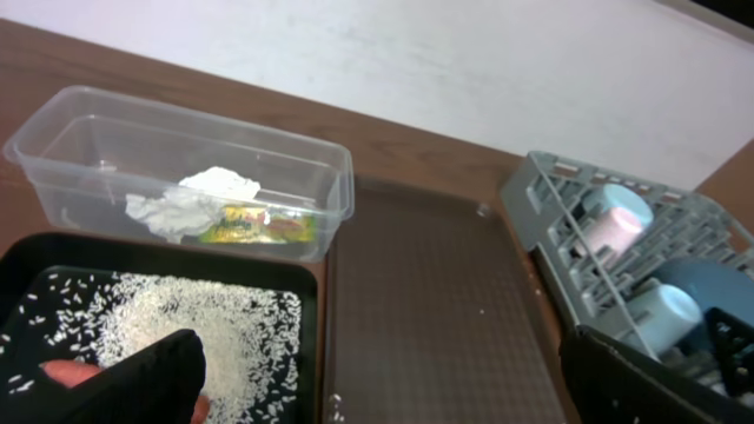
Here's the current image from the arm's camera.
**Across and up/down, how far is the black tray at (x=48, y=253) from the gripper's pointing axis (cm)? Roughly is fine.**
left by 31 cm, down by 12 cm

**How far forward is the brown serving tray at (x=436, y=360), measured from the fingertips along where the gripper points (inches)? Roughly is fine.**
10 in

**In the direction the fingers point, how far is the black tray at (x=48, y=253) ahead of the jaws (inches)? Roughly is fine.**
9 in

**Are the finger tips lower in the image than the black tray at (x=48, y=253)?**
yes

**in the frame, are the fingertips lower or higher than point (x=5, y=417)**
higher

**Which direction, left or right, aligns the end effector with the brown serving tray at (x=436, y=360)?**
right

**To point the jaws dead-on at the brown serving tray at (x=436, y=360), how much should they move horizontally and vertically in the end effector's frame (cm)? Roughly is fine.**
right by 6 cm, down by 27 cm

